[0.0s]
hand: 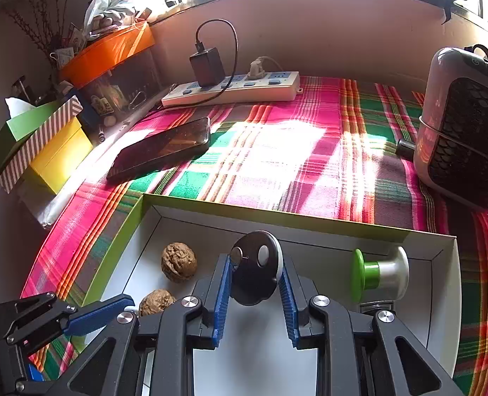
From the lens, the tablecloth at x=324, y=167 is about 8in away.
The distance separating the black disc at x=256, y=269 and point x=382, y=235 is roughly 3in.
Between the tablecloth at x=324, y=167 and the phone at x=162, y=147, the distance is 8in.
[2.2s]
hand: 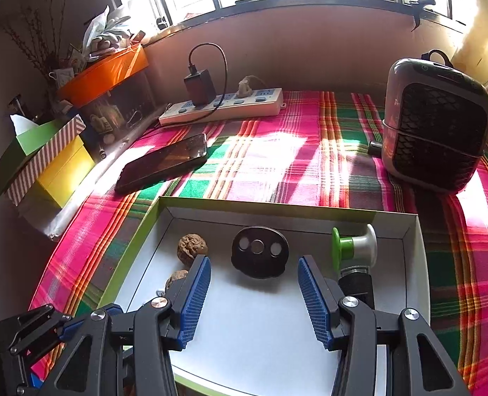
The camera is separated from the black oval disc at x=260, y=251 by 6in.
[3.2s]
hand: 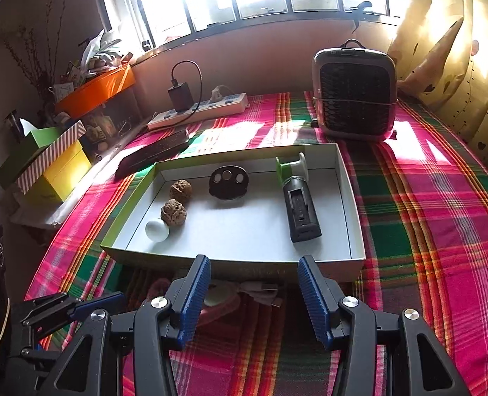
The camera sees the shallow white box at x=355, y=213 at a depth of 6in.
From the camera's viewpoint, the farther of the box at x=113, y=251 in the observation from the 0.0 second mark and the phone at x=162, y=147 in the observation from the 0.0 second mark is the phone.
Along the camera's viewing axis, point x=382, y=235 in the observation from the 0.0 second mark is 4in out.
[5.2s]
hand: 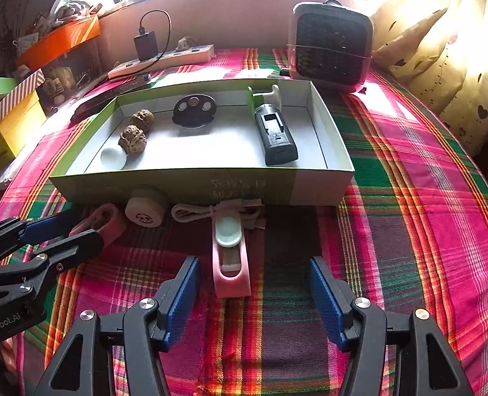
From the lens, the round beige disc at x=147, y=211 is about 5in away.
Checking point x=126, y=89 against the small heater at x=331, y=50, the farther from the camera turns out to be point x=126, y=89.
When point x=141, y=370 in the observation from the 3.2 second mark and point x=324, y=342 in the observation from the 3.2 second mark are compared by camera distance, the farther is point x=324, y=342 in the observation from the 3.2 second mark.
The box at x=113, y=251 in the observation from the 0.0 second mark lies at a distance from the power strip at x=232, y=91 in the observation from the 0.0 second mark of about 11in.
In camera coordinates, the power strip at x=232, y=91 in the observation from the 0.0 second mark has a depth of 12in.
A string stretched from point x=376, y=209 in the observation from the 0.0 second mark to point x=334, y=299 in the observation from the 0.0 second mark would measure 3in.
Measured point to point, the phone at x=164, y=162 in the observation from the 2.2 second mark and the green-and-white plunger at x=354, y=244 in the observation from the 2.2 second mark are 11in apart.
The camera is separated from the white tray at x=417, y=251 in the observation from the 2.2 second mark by 5in.
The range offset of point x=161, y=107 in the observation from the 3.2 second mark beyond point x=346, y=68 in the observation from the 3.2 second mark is 17in.
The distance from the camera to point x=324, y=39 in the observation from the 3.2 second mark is 16in.
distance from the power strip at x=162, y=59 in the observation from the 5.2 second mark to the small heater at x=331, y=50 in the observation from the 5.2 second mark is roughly 13in
